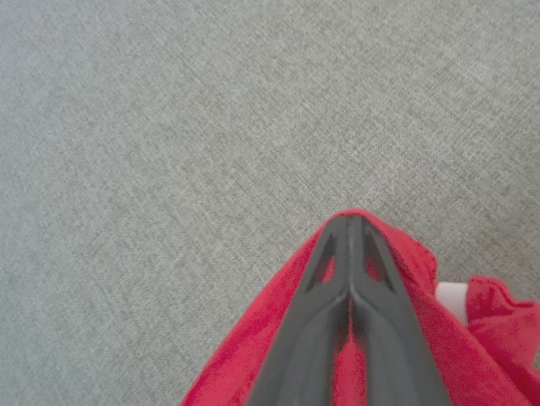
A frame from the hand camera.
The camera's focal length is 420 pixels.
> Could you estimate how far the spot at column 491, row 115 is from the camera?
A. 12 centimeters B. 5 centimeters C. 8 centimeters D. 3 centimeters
A.
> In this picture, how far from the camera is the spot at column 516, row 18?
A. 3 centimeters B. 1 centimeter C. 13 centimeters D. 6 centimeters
C.
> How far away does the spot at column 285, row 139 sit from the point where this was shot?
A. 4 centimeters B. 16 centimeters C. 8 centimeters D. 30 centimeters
B.
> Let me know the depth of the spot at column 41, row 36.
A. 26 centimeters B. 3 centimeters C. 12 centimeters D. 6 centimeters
A.
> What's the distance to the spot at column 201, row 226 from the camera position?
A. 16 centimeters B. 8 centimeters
A.
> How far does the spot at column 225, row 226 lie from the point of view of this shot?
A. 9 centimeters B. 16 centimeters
B.
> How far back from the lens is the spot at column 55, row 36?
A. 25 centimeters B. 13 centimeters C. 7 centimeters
A.
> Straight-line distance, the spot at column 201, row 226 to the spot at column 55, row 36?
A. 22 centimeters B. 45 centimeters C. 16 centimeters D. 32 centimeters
C.
